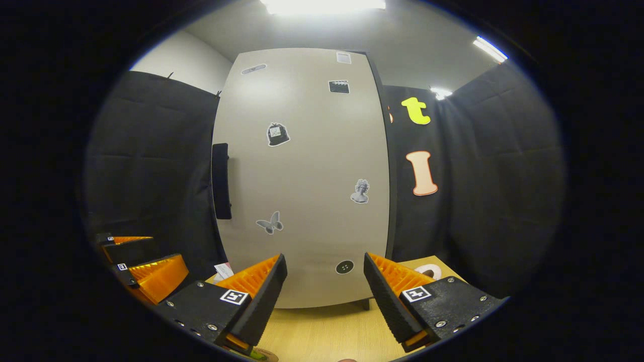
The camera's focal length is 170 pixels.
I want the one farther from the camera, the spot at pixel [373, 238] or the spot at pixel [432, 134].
spot at pixel [432, 134]
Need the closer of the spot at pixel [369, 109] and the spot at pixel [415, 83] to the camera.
spot at pixel [369, 109]
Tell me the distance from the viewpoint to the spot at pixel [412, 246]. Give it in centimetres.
71.5
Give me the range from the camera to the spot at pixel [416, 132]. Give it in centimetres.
78.7
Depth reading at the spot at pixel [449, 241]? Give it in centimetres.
65.2
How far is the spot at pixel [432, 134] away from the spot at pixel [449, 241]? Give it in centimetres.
72.4
